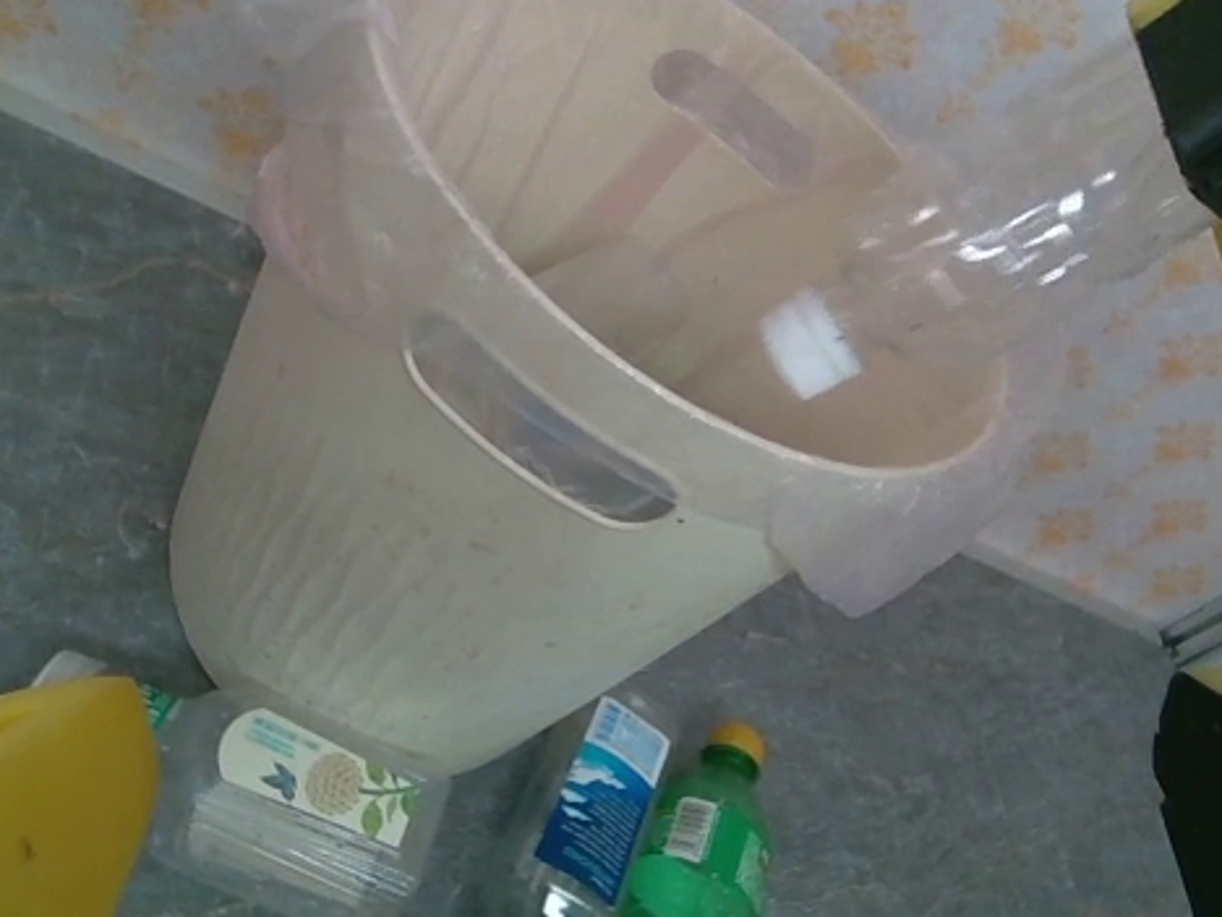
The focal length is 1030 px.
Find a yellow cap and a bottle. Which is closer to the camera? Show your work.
Yellow cap: at (737, 735), depth ≈ 53.3 cm
Bottle: at (580, 819), depth ≈ 44.3 cm
Depths: 44.3 < 53.3
Closer to the camera: bottle
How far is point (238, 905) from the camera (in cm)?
40.2
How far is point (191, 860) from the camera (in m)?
0.384
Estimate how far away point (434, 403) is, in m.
0.291
